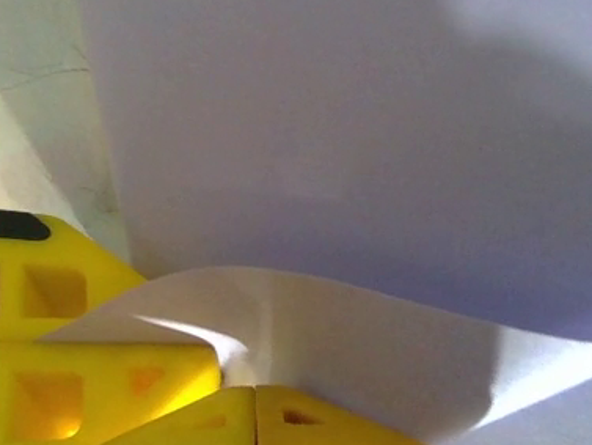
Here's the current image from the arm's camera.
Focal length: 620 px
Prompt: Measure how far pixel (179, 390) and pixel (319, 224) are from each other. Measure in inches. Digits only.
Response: 1.4

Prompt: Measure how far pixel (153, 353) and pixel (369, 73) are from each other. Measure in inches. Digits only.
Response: 2.2

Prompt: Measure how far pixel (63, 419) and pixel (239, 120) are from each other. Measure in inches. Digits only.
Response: 2.1

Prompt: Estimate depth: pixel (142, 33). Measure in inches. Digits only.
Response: 3.8

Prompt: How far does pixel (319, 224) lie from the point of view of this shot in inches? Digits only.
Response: 3.3

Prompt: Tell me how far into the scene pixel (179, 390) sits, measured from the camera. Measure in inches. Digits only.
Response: 3.8

